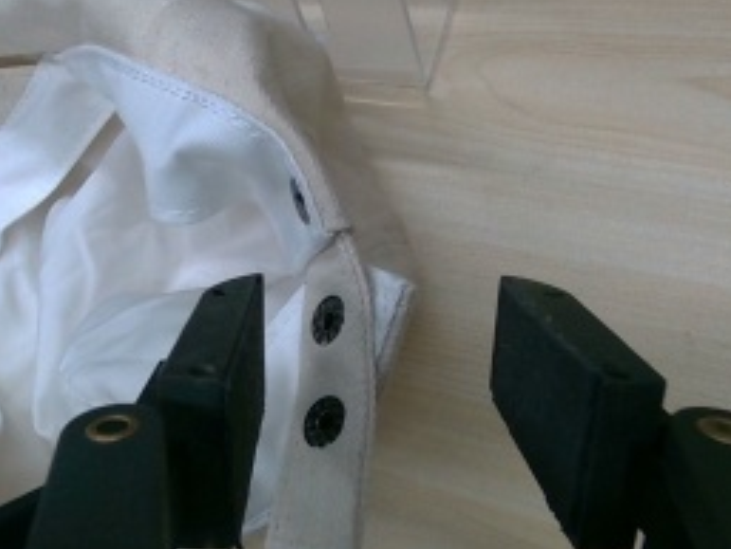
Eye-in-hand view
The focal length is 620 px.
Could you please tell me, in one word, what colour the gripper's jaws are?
Black

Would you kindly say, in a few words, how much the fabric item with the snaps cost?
Can't tell from the photo

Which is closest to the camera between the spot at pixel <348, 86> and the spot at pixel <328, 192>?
The spot at pixel <328, 192>

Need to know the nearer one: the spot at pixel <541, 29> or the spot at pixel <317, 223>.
The spot at pixel <317, 223>

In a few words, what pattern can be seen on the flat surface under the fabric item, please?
Pale wood grain

